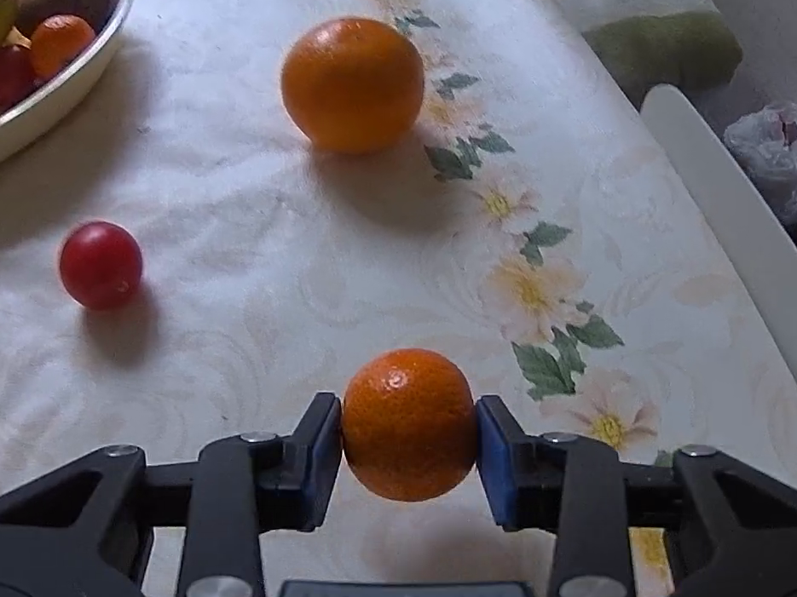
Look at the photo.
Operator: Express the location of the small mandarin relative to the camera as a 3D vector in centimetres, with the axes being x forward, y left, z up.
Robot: 12.0, -0.1, -3.2
